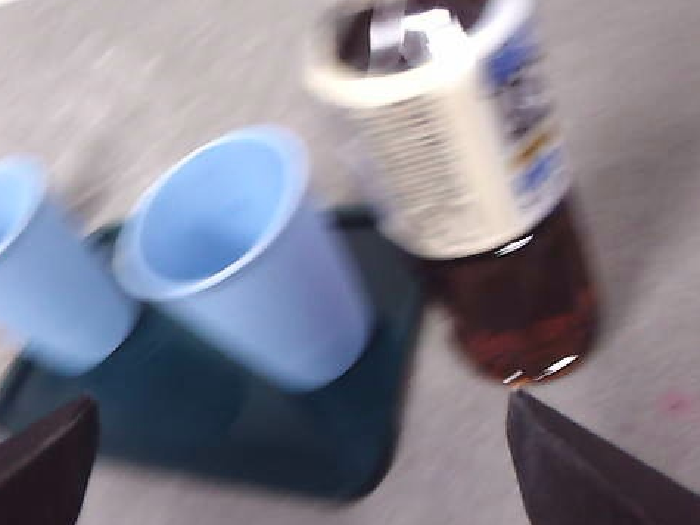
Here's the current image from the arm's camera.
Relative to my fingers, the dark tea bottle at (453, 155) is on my right.
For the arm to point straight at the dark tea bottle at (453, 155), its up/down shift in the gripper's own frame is 3.2 cm up.
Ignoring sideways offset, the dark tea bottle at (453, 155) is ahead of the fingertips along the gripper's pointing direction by 7.5 cm.
